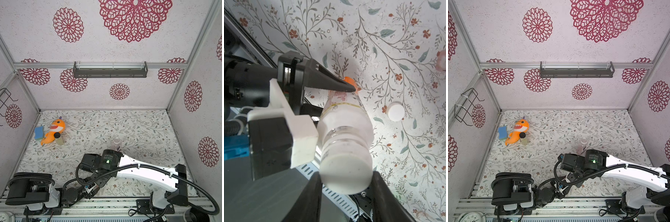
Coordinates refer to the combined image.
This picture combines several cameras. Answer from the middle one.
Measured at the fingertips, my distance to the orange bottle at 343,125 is 4.0 centimetres.
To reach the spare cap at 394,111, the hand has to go right.
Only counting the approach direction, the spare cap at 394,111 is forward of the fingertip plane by 18.9 centimetres.
